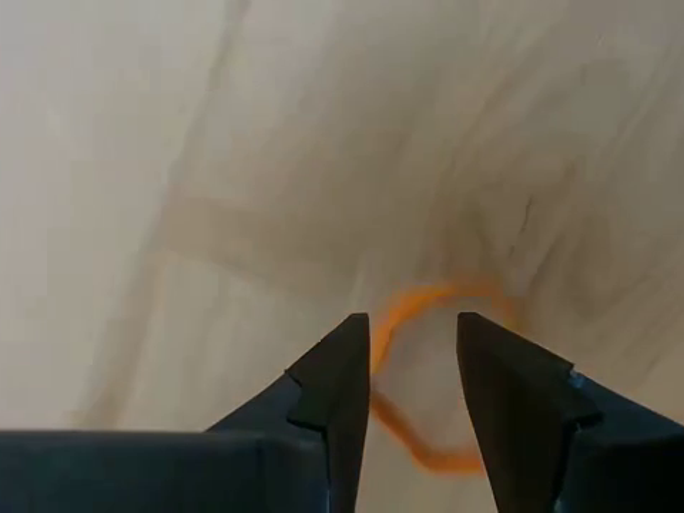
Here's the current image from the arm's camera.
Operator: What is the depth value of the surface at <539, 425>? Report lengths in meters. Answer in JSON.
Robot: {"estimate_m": 0.064}
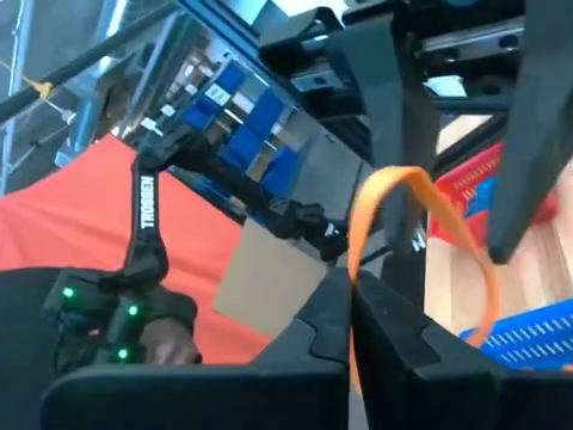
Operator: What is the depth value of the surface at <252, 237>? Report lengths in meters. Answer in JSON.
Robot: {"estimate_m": 2.563}
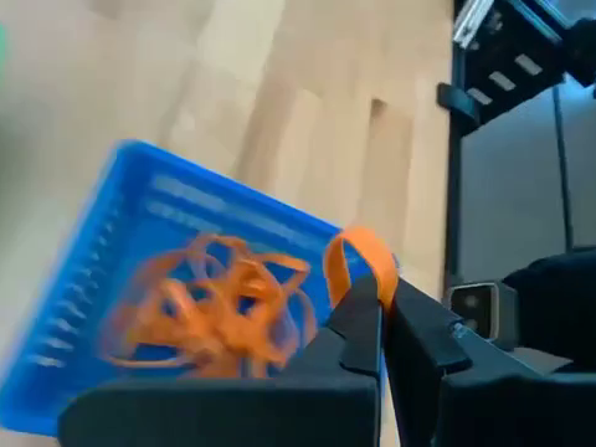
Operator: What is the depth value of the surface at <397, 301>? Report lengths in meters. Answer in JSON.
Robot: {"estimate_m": 0.085}
